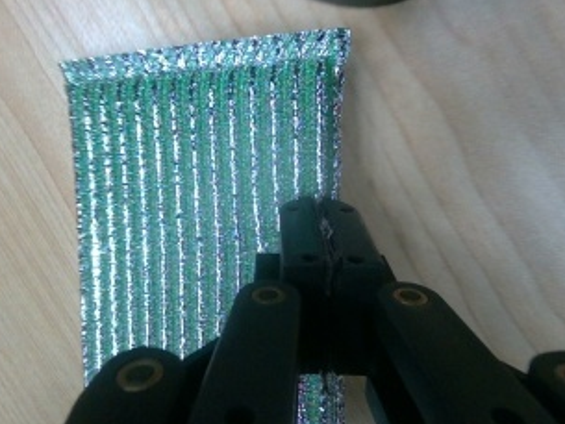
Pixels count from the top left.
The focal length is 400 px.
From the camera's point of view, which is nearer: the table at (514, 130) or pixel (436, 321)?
Pixel (436, 321).
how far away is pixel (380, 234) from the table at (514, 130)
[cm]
About 5.0 centimeters.
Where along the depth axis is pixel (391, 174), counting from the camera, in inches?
About 5.0 inches.
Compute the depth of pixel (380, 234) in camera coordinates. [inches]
About 5.1 inches.
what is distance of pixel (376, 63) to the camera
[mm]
About 124 millimeters.
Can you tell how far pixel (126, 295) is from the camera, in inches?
About 5.3 inches.
